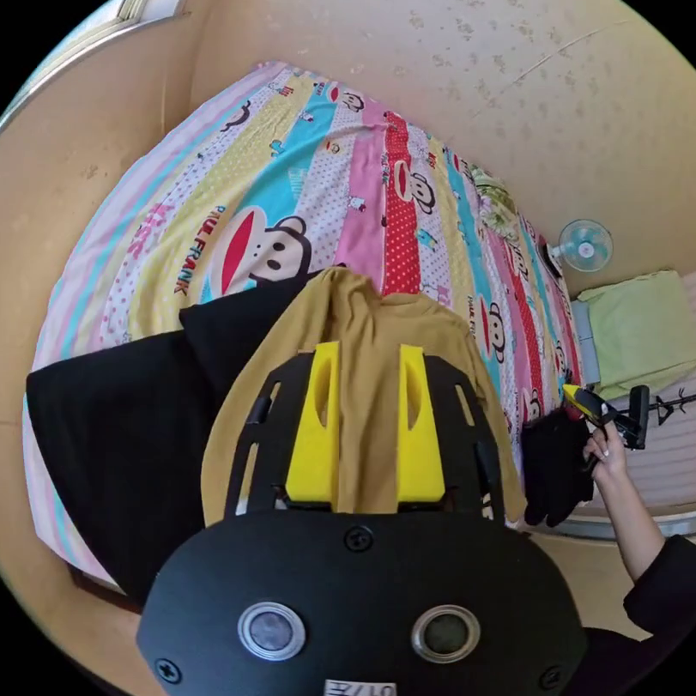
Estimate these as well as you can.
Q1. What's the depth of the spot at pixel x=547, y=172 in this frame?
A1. Around 29.8 inches.

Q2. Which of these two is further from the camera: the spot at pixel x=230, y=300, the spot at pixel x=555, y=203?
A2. The spot at pixel x=555, y=203, it's more distant.

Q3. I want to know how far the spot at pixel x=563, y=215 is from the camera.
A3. Approximately 37.1 inches.

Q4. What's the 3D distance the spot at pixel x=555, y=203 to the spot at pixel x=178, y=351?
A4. Straight line: 67.7 inches.

